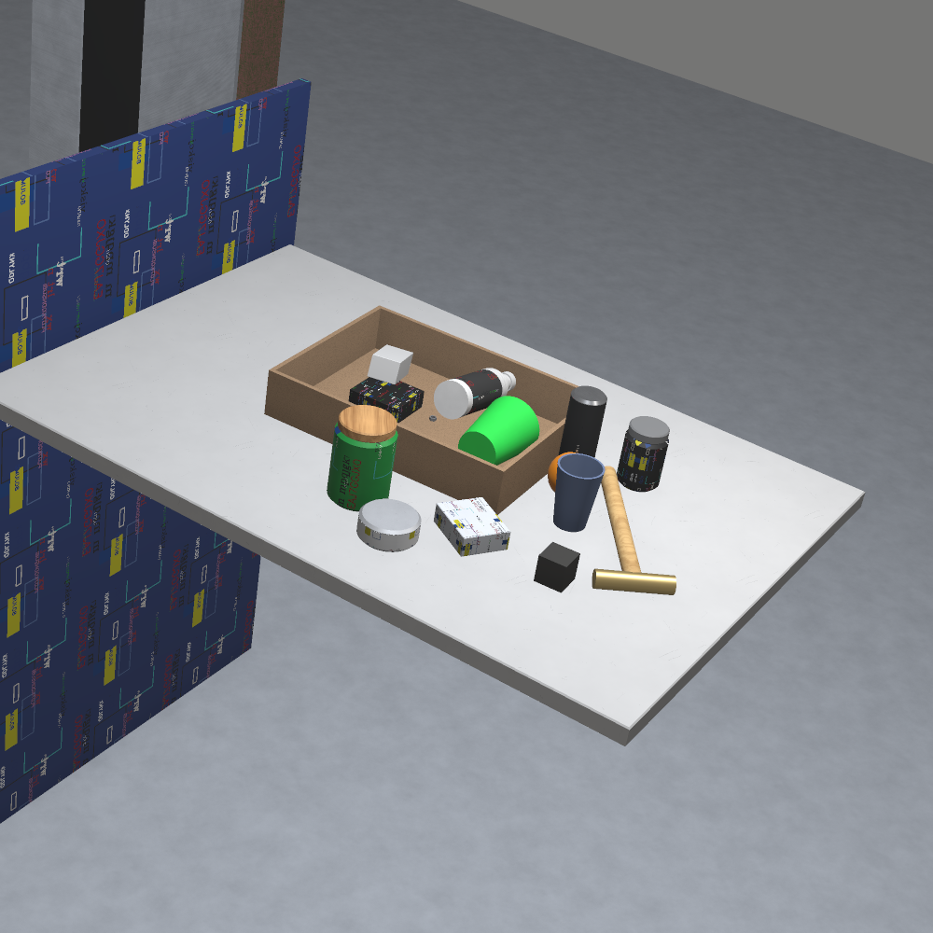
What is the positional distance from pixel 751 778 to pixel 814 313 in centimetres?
224.4

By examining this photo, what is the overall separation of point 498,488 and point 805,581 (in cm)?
184.7

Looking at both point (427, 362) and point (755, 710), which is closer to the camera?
point (427, 362)

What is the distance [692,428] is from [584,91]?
4263 millimetres

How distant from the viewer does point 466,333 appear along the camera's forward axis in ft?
9.84

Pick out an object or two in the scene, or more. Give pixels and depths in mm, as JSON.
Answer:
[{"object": "cube", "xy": [556, 566], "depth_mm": 2381}, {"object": "box", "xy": [388, 396], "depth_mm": 2710}]

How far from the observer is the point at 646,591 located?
2414 millimetres

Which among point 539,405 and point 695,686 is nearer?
point 539,405

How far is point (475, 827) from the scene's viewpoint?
331.4 centimetres

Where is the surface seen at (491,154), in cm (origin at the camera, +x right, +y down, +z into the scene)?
(8.5, -106.9, 617.9)

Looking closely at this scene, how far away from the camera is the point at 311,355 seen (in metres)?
2.72

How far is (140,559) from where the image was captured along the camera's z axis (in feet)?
10.46

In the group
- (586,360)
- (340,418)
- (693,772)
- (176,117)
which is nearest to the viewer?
(340,418)

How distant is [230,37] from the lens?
18.560 feet

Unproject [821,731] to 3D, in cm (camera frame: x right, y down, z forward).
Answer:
(73.0, 54.4, 371.1)

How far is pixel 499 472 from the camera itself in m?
2.50

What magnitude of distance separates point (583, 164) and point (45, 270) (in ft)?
12.42

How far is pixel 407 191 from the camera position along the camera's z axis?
579.5 cm
